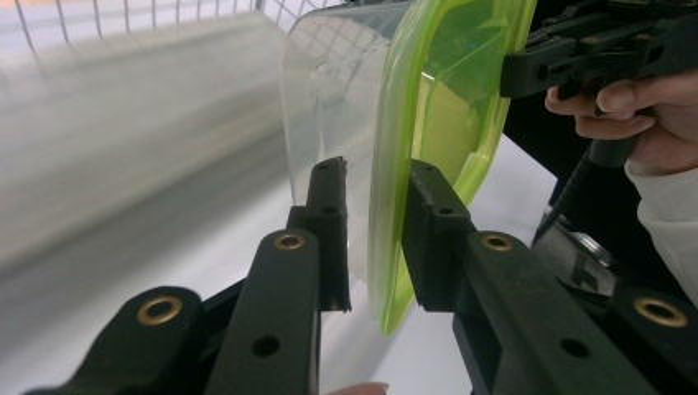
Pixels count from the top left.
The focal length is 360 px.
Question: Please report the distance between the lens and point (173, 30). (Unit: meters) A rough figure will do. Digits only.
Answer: 0.37

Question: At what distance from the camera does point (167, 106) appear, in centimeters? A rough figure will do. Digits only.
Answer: 31

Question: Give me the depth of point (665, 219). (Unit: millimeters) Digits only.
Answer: 281

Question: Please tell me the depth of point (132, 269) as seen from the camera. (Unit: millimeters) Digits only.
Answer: 231

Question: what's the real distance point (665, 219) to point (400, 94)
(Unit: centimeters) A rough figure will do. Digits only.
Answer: 31

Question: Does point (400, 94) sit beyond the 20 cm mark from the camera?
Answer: no

